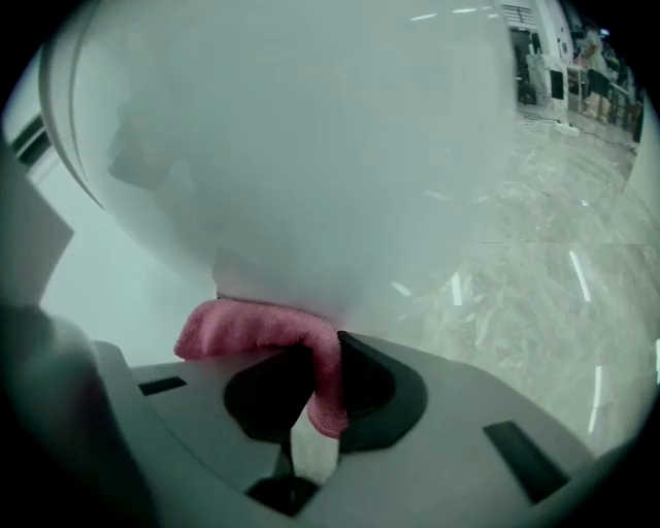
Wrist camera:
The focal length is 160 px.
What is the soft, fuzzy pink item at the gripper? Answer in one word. Cloth
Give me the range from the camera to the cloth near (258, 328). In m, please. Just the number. 0.094
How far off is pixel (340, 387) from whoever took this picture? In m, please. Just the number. 0.089
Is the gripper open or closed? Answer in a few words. Closed on something
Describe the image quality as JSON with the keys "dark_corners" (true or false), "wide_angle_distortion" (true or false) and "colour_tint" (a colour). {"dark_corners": true, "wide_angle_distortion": true, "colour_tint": "green"}
